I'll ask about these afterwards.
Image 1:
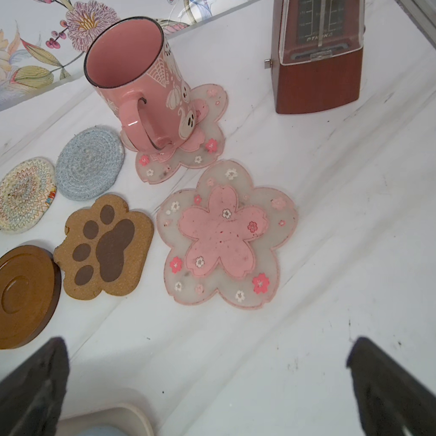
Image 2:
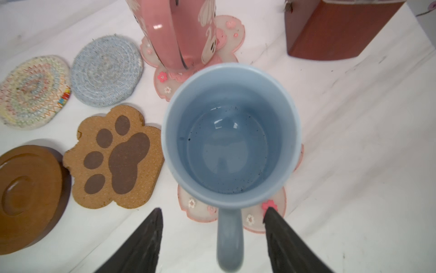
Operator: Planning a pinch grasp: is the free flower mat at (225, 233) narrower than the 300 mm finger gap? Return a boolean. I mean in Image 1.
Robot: true
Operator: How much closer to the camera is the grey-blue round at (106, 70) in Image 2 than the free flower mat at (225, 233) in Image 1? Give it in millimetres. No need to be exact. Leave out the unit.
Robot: 90
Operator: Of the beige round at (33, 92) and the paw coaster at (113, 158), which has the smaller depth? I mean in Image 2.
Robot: paw coaster
